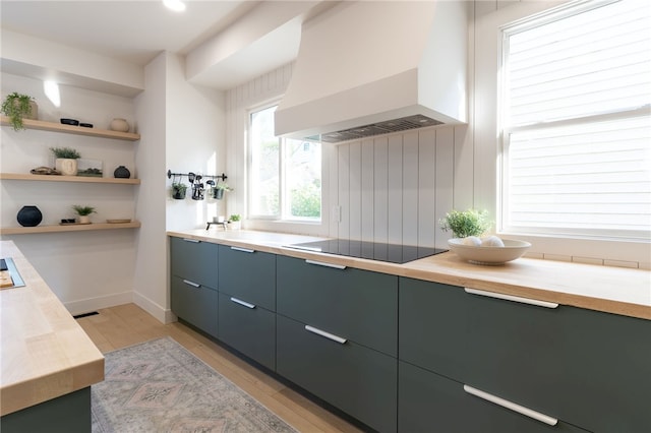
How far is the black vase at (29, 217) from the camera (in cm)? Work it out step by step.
Edge pixels: (16, 216), (42, 216)
True size ≈ 24.3 cm
Size in pixels = 42 − 16 = 26 px
Focal length ≈ 330 px
Depth = focal length × true size ÷ size in pixels = 330 × 24.3 ÷ 26 = 308.4 cm
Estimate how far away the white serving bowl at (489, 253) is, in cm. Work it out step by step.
Edge pixels: (447, 244), (530, 246)
True size ≈ 35.3 cm
Size in pixels = √((530 − 447)² + (246 − 244)²) = 83 px
Depth = focal length × true size ÷ size in pixels = 330 × 35.3 ÷ 83 = 140.3 cm
